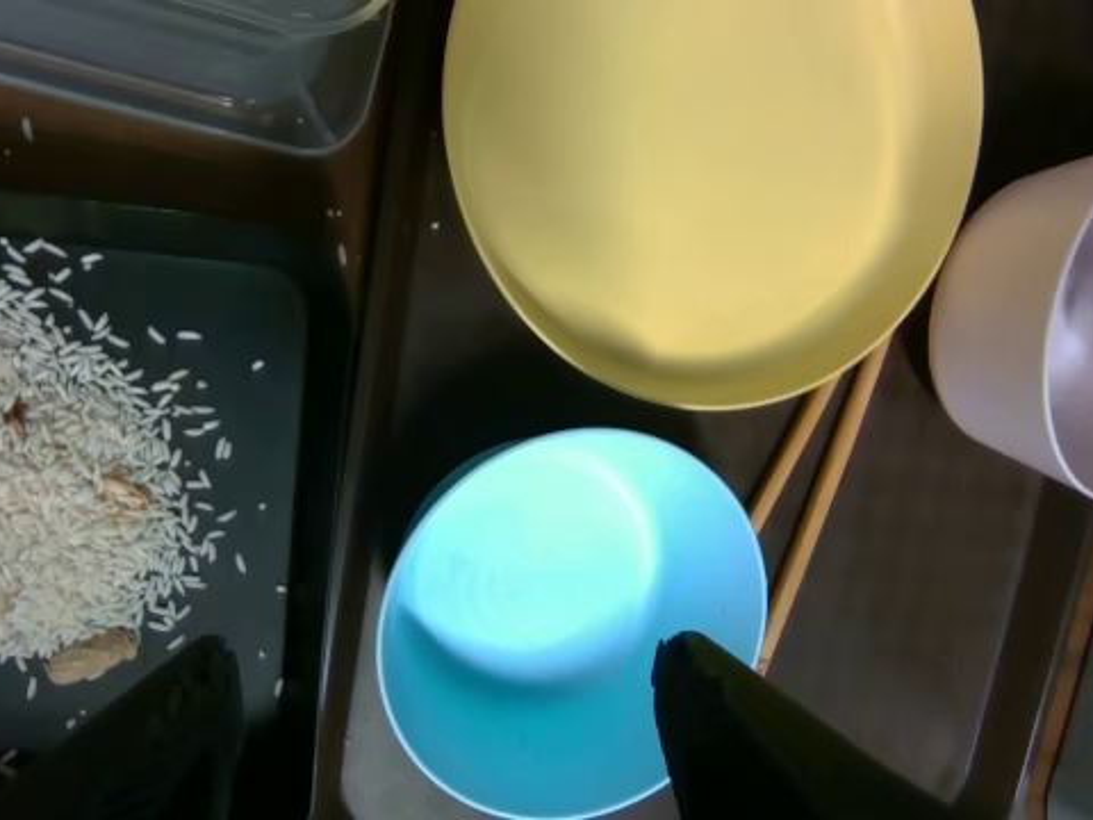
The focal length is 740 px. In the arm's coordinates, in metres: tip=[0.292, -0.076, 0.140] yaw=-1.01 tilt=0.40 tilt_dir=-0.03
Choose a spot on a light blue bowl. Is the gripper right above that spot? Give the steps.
Light blue bowl: pixel (574, 595)
Spot straight below the gripper: (332, 460)
Offset right in the image ≈ 0.084 m
Offset up in the image ≈ -0.052 m
Image right, in the arm's axes = (cos(yaw), sin(yaw)) = (cos(-1.01), sin(-1.01)) = (0.532, -0.847)
Image up, in the arm's axes = (-sin(yaw), cos(yaw)) = (0.847, 0.532)
Move = offset right × image right + offset up × image up = 0.084 × (0.532, -0.847) + (-0.052) × (0.847, 0.532) = (0.001, -0.099) m
New position = tip + move = (0.292, -0.076) + (0.001, -0.099) = (0.293, -0.175) m
Length of the move = √(0.001² + (-0.099)²) = 0.099 m
Lined up (within 0.02 m)? 0.099 ≥ 0.02, so no
